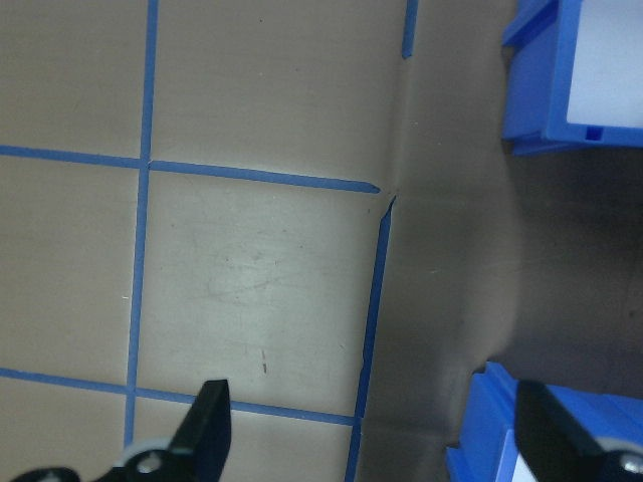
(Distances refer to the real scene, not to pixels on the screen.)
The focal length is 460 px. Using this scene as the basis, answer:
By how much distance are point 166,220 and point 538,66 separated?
0.36 metres

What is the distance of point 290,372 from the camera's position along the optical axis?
48.0 centimetres

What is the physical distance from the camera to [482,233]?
17.70 inches

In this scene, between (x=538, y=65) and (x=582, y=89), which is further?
(x=582, y=89)

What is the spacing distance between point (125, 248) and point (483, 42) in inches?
15.82

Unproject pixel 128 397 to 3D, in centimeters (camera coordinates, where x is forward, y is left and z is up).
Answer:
(49.6, 21.1, -16.6)

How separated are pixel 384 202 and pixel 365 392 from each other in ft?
0.64

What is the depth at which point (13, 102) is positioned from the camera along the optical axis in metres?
0.46

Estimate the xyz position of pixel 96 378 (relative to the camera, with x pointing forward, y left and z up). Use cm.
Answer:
(49.6, 24.4, -14.6)

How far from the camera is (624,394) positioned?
0.46 m

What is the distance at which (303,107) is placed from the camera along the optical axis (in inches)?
17.56

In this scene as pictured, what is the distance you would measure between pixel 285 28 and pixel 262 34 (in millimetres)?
23

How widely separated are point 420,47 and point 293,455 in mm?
429

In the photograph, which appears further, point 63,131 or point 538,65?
point 63,131

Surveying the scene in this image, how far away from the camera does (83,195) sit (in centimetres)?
47.1

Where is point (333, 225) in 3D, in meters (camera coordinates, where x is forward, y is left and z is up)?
(0.458, -0.007, 0.016)

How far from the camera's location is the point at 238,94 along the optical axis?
1.472 ft

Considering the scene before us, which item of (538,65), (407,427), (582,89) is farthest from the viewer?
(407,427)

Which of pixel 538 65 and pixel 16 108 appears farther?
pixel 16 108

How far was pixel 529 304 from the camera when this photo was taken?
45.5 centimetres

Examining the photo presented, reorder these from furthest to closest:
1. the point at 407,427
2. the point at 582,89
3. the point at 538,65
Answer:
the point at 407,427
the point at 582,89
the point at 538,65

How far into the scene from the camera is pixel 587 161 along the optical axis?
43.5 centimetres

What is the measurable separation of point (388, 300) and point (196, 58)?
0.30 metres
